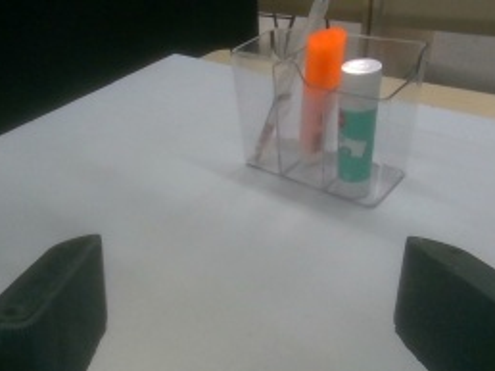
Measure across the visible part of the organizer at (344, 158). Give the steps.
Real size ≈ 13.1 cm
Edges: (239, 107), (412, 126)
Size in pixels = √((412 − 239)² + (126 − 107)²) = 174 px
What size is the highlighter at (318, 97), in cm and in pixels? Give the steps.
Real size ≈ 9.4 cm
Edges: (309, 162), (328, 29)
Size in pixels = √((328 − 309)² + (162 − 29)²) = 134 px
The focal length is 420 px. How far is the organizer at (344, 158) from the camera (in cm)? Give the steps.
Distance from the camera = focal length × real size ÷ size in pixels = 420 × 13.1 ÷ 174 = 31.6 cm
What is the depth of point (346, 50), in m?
0.315
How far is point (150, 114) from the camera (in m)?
0.490
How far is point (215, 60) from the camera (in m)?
0.654
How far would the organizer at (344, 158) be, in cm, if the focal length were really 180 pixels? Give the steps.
Distance from the camera = focal length × real size ÷ size in pixels = 180 × 13.1 ÷ 174 = 13.6 cm
